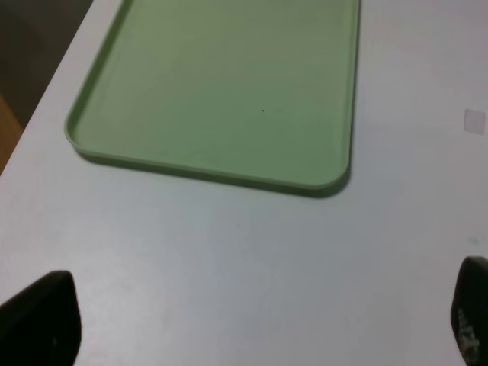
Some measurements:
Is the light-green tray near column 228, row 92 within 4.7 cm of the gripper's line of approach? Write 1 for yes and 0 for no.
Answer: 1
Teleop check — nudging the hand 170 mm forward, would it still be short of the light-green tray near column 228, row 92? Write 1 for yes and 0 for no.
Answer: 1
